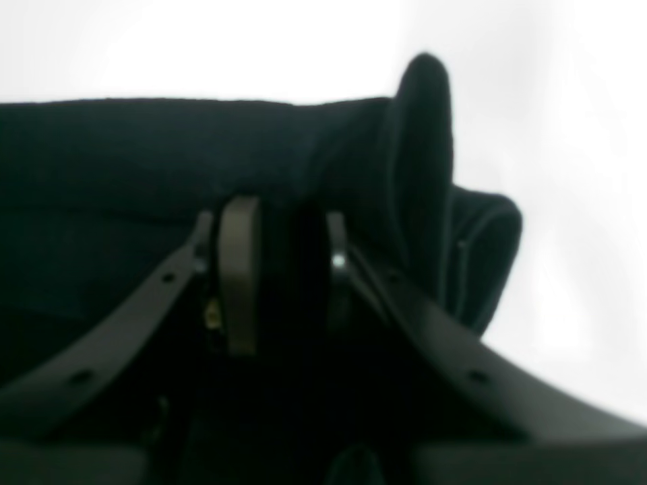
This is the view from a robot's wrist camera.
Between the spot at pixel (31, 192) and the spot at pixel (129, 335), what's closest to the camera?
Answer: The spot at pixel (129, 335).
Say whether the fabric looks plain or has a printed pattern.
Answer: Plain, with no visible print
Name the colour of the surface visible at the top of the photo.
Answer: White
Looking at this photo, what's the depth of the spot at pixel (7, 273)?
Answer: 123 millimetres.
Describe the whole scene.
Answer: A dark, nearly black piece of fabric with a greenish tint lies on a bright white surface, with folds sticking out on its right side. The two dark arms of a gripper reach in from the lower left and lower right, with their tips over the fabric. The gripper is blurry and the lower part of the photo is very dark.
From where this photo was taken, how far away is the spot at pixel (396, 236)?
Answer: 108 millimetres.
Is the spot at (54, 168) more distant from the camera than 60 millimetres? Yes or no?
Answer: Yes.
